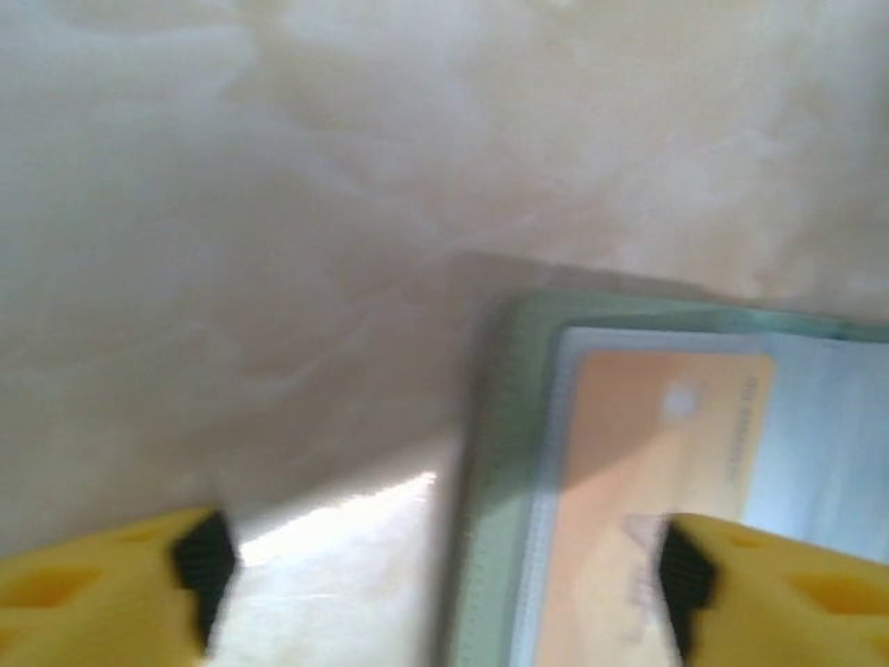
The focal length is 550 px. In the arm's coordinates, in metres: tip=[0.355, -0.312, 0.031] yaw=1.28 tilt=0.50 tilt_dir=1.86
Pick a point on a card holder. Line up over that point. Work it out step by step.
Card holder: at (486, 459)
Where the gripper would land: (409, 501)
Offset right in the image ≈ 0.016 m
Offset up in the image ≈ 0.006 m
Image right, in the arm's axes = (cos(yaw), sin(yaw)) = (cos(1.28), sin(1.28)) = (0.287, 0.958)
Image up, in the arm's axes = (-sin(yaw), cos(yaw)) = (-0.958, 0.287)
Move = offset right * image right + offset up * image up = 0.016 * (0.287, 0.958) + 0.006 * (-0.958, 0.287) = (-0.001, 0.017) m
Target = tip + move = (0.355, -0.312) + (-0.001, 0.017) = (0.354, -0.295) m
Distance to move = sqrt((-0.001)^2 + 0.017^2) = 0.017 m
Already lined up (within 0.02 m)? 0.017 < 0.02, so yes
